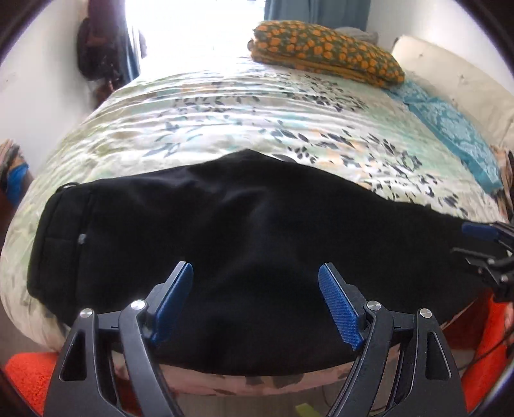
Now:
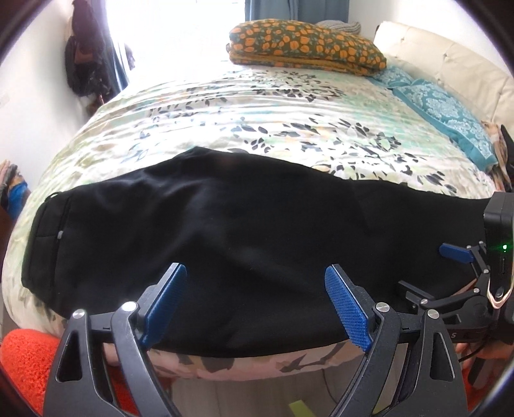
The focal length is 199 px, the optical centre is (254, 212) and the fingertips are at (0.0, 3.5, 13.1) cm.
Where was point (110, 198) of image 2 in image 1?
[150, 198]
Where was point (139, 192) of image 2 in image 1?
[188, 195]
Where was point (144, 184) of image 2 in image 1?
[194, 187]
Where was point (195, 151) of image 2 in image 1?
[247, 154]
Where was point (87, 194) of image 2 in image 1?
[118, 191]
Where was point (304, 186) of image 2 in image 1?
[351, 203]
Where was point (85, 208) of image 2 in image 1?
[117, 210]
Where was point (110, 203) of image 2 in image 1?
[153, 207]
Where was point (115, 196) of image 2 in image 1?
[157, 197]
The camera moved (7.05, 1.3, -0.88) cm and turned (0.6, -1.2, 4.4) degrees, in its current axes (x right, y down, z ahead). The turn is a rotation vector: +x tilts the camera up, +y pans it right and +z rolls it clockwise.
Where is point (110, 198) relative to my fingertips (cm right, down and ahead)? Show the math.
Same point in image 1: (150, 198)
Lens distortion: too large to triangulate
Depth: about 19.3 cm
Right of the camera: about -17.5 cm
Down from the camera: about -1.7 cm
Offset = (right, down, depth) - fingertips = (-17.5, -1.7, 19.3) - (0.0, 3.5, 13.1) = (-17.5, -5.2, 6.2) cm
Would closing now pinch that exact spot? no
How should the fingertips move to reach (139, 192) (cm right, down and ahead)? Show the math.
Same point in image 1: (188, 195)
Lens distortion: too large to triangulate
Depth: about 20.3 cm
Right of the camera: about -13.4 cm
Down from the camera: about -2.3 cm
Offset = (right, down, depth) - fingertips = (-13.4, -2.3, 20.3) - (0.0, 3.5, 13.1) = (-13.4, -5.8, 7.2) cm
Would closing now pinch that exact spot? no
